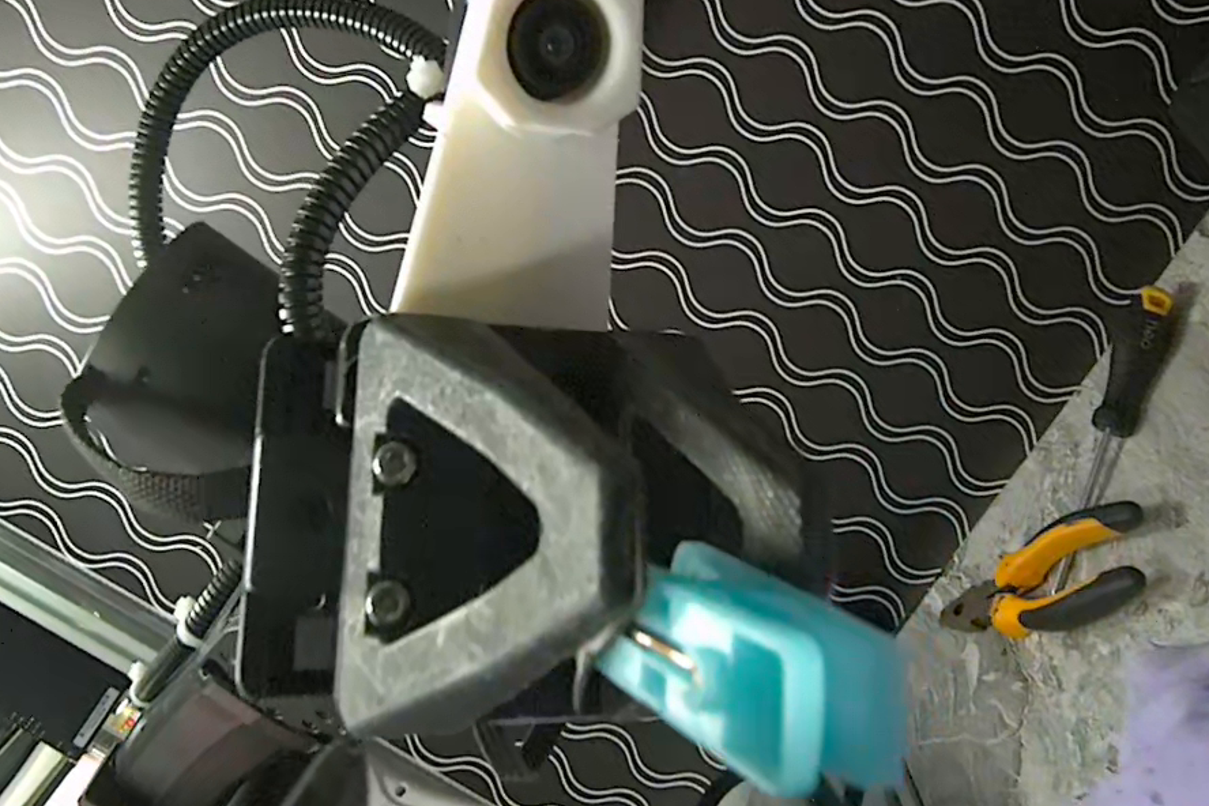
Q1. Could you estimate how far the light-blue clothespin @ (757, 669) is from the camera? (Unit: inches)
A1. approx. 3.5 in

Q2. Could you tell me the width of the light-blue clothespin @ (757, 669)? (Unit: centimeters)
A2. approx. 1.8 cm

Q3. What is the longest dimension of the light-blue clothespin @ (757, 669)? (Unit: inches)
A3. approx. 1.2 in

